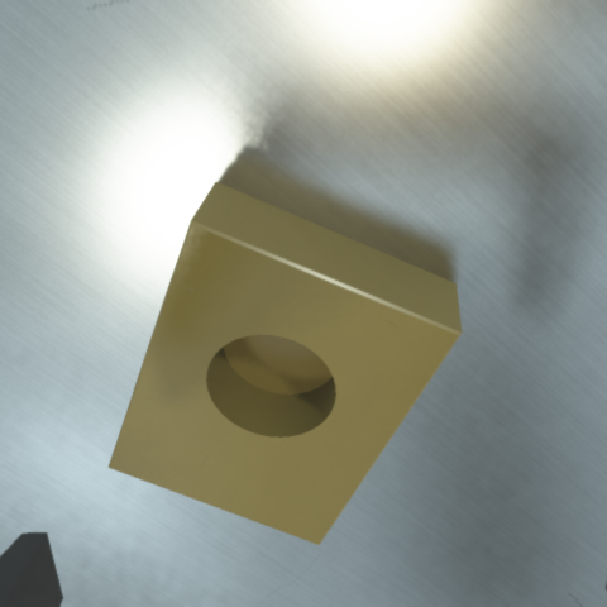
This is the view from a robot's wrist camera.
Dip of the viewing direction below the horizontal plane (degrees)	57
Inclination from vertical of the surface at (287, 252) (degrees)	0
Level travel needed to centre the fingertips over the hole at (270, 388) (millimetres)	20
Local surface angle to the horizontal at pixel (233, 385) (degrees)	90
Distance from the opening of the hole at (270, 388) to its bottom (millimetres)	15
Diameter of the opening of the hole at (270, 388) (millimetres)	27
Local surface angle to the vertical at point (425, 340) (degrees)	90
